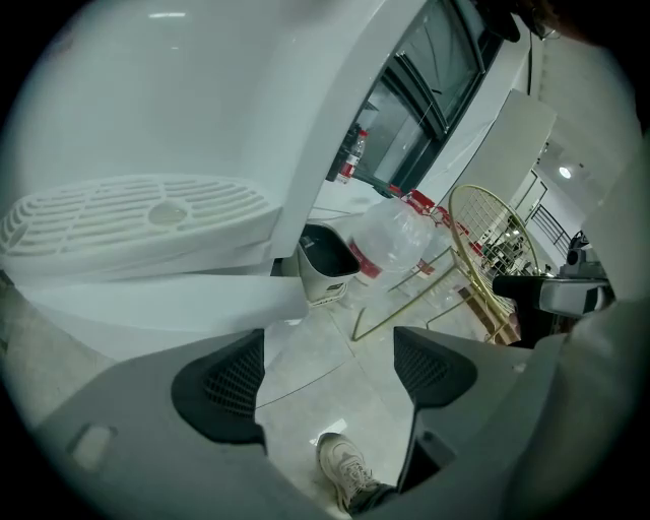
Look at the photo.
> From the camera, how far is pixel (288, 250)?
139mm
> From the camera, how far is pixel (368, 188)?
851mm
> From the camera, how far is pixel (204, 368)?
39mm
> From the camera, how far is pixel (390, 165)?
1146mm
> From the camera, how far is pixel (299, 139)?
80mm
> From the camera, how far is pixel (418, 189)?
1184mm
